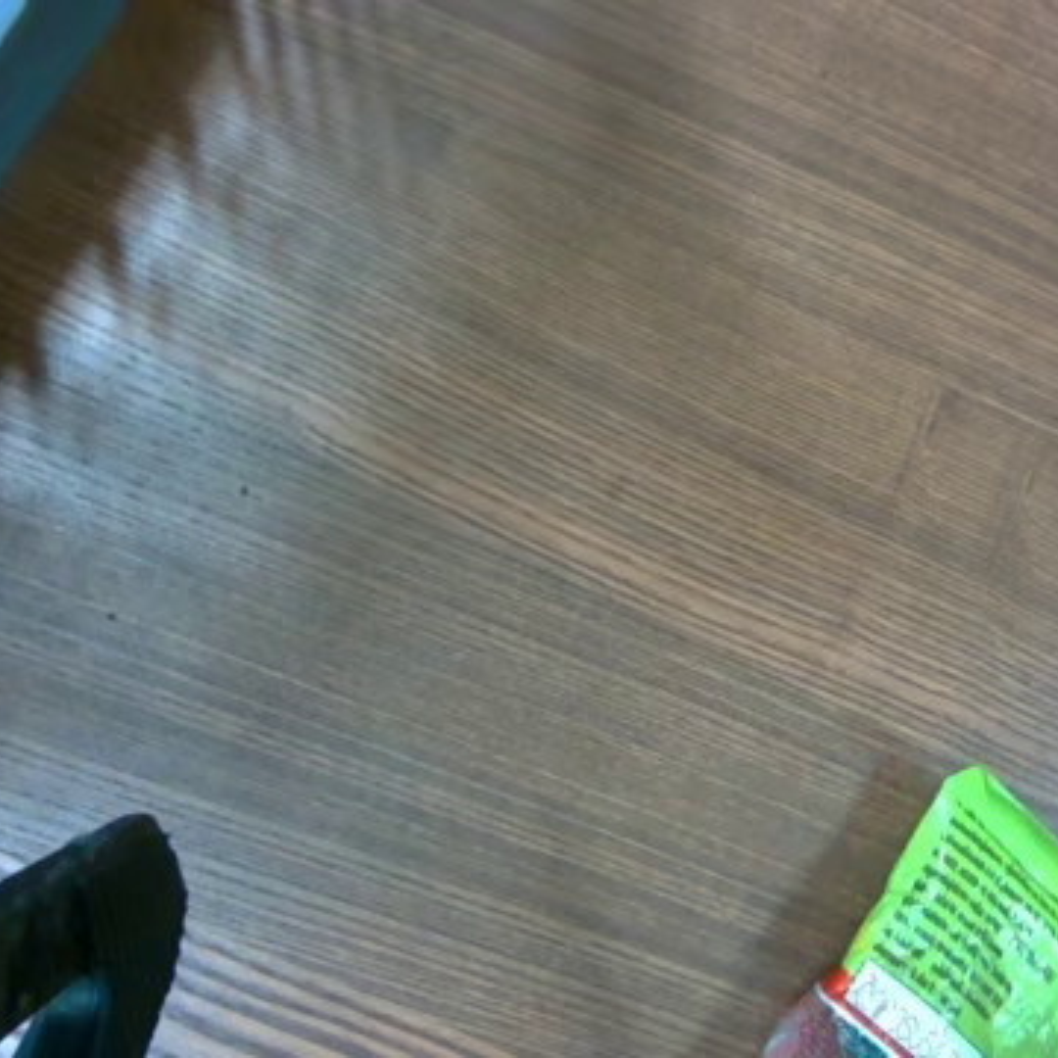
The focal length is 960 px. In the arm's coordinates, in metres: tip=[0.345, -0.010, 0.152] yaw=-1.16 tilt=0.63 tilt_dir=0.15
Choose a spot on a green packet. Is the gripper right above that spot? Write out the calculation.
Green packet: pixel (988, 971)
Spot straight below the gripper: (547, 746)
Offset right in the picture ~ 0.116 m
Offset up in the picture ~ -0.058 m
Picture right, in the arm's axes = (cos(yaw), sin(yaw)) = (cos(-1.16), sin(-1.16)) = (0.399, -0.917)
Picture up, in the arm's axes = (-sin(yaw), cos(yaw)) = (0.917, 0.399)
Move = offset right * picture right + offset up * picture up = 0.116 * (0.399, -0.917) + (-0.058) * (0.917, 0.399) = (-0.007, -0.130) m
Target = tip + move = (0.345, -0.010) + (-0.007, -0.130) = (0.338, -0.140) m
Distance to move = sqrt((-0.007)**2 + (-0.130)**2) = 0.130 m
Lined up (within 0.02 m)? 0.130 >= 0.02, so no
